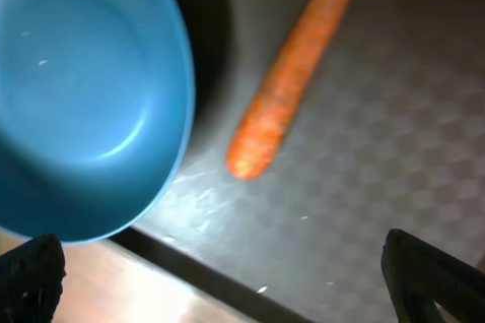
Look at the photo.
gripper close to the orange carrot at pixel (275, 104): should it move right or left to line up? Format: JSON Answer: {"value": "right"}
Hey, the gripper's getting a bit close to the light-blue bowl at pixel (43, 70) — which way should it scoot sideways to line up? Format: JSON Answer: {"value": "left"}
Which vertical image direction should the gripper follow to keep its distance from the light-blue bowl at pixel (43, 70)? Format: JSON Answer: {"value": "down"}
